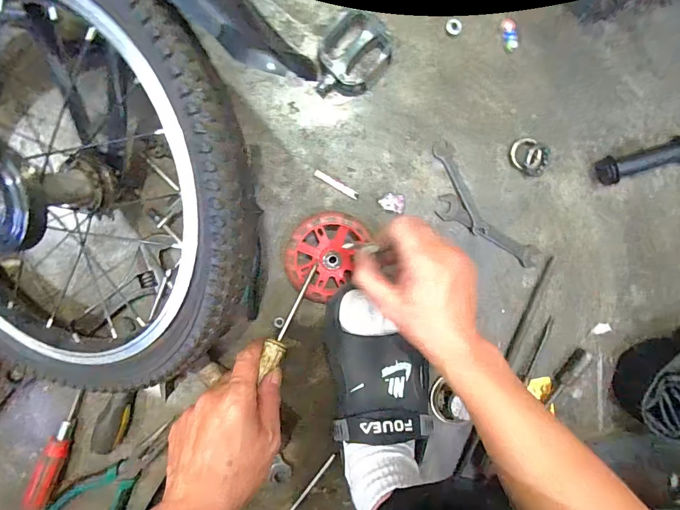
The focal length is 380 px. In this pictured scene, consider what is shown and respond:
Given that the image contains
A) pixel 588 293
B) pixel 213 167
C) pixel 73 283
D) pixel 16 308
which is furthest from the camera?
pixel 588 293

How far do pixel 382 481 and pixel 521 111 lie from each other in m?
0.419

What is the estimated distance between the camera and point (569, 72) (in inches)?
17.15

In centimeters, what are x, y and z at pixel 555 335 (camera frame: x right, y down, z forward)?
(27.6, 10.4, 48.5)

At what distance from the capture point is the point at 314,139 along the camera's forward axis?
1.405ft

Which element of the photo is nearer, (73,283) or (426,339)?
(426,339)

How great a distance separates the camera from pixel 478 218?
0.449 meters

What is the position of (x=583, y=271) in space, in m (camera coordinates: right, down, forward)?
(0.303, 0.020, 0.473)

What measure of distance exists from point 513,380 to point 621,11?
427 millimetres

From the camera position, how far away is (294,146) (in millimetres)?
428

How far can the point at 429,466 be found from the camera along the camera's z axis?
492mm

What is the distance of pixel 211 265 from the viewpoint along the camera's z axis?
26.6cm

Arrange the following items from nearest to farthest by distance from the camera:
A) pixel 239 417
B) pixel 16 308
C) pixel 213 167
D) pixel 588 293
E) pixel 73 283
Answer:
pixel 213 167, pixel 239 417, pixel 16 308, pixel 73 283, pixel 588 293

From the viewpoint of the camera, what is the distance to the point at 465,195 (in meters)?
0.449

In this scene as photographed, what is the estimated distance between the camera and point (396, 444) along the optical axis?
387 millimetres

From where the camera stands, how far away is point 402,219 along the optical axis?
1.086 ft

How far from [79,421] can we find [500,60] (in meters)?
0.640

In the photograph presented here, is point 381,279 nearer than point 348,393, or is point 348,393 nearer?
point 381,279

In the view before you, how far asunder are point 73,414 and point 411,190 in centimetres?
47.2

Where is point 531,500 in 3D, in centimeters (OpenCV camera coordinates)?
(13.9, 17.8, 27.3)

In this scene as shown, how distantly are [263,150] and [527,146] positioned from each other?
30.1 centimetres

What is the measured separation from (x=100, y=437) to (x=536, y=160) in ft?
1.925

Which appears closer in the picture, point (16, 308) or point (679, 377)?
point (16, 308)
